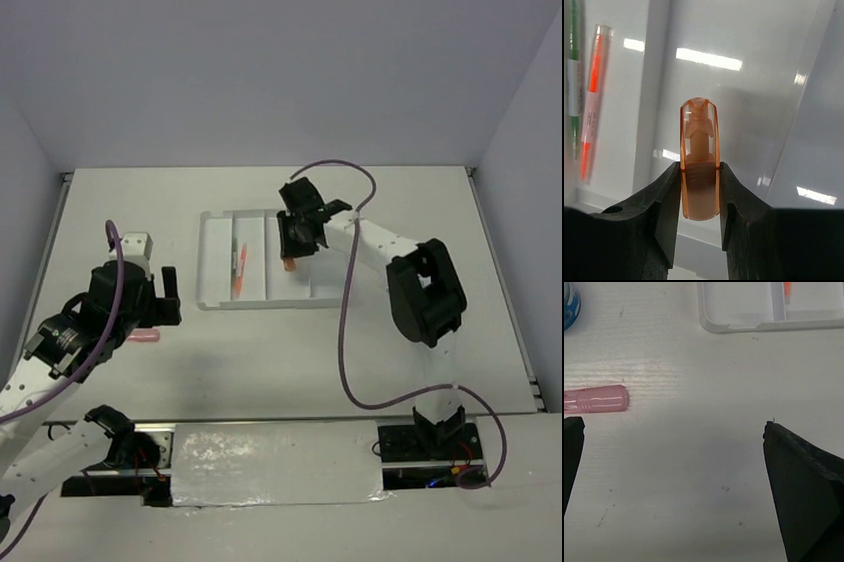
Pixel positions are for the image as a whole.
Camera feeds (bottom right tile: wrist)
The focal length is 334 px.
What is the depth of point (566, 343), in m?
0.339
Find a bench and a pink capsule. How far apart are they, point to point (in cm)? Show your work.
Bench: pixel (685, 378), depth: about 34.7 cm
Pink capsule: pixel (584, 401), depth: about 33.1 cm
Difference in the image plane: about 10.3 cm
Depth difference = 34.7 - 33.1 = 1.6 cm
Straight-line distance = sqrt(difference in the image plane^2 + depth difference^2) = sqrt(10.3^2 + 1.6^2) = 10.4 cm
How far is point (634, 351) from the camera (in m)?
0.344
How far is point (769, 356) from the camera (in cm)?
35.4
